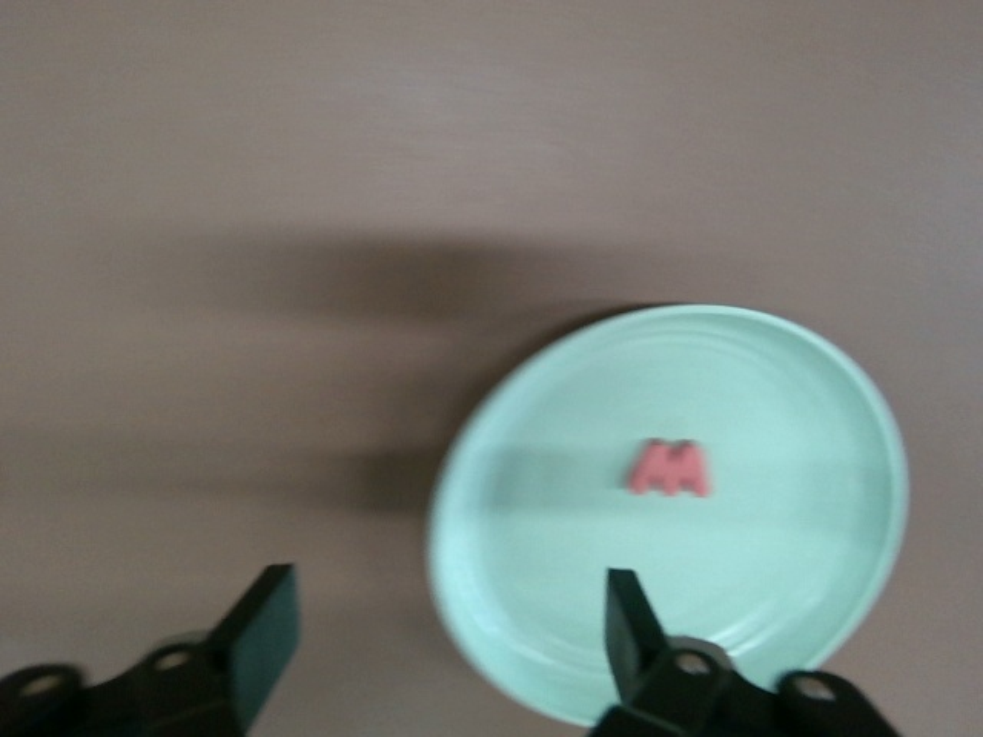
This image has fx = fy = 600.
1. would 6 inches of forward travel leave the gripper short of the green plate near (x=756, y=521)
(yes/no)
no
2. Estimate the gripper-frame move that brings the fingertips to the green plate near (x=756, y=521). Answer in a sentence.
It's 5.1 inches to the right, 0.8 inches down and 4.0 inches forward.
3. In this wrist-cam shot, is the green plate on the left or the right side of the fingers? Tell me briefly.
Hmm, right.
